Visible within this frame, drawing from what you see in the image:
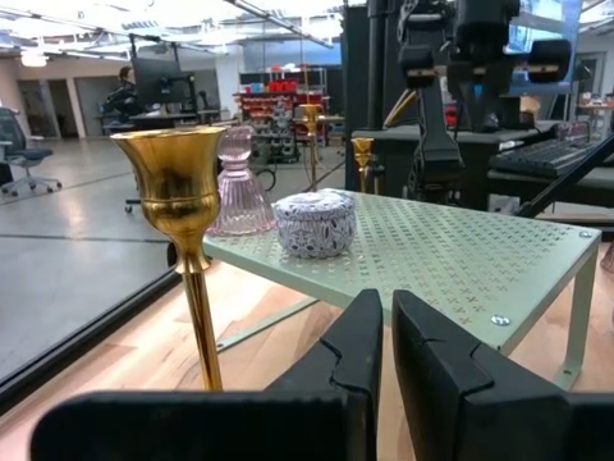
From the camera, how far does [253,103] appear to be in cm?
425.4

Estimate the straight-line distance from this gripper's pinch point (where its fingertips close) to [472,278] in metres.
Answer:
0.168

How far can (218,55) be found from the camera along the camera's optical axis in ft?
14.598

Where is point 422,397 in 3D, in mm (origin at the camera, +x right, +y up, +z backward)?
(22, -32, -77)

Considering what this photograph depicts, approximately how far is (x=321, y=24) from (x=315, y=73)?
1.815 ft

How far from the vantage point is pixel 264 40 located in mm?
4450

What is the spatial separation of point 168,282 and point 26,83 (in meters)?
5.364

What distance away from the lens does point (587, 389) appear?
0.340m

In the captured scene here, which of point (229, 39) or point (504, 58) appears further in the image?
point (229, 39)

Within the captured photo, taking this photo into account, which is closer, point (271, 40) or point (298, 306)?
point (298, 306)

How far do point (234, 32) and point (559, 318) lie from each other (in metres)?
4.693

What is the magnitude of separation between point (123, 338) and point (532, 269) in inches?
17.61

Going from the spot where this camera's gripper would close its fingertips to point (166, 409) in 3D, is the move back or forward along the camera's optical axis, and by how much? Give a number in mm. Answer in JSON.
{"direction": "back", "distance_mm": 71}

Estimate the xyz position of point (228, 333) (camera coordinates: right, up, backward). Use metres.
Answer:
(-0.089, -0.119, -0.487)

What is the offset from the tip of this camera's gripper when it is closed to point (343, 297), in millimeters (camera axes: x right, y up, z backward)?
(1, -21, -143)

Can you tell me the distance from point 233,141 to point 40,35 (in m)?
5.480

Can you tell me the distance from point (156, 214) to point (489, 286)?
0.193m

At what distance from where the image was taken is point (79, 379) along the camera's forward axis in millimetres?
437

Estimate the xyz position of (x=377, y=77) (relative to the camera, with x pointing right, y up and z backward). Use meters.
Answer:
(0.169, 0.362, -0.969)

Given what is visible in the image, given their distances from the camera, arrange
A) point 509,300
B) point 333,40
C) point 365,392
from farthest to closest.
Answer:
1. point 333,40
2. point 509,300
3. point 365,392

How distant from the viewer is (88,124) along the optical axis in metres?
4.998

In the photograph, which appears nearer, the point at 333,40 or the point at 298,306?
the point at 298,306

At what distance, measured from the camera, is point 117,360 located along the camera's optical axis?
461mm

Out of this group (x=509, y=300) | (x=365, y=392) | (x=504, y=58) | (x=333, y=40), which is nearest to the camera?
(x=365, y=392)

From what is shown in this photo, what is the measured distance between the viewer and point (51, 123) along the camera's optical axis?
4.987 metres

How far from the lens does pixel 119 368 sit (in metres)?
0.448

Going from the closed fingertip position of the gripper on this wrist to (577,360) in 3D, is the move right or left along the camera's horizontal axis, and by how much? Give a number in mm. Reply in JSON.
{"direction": "right", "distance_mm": 221}
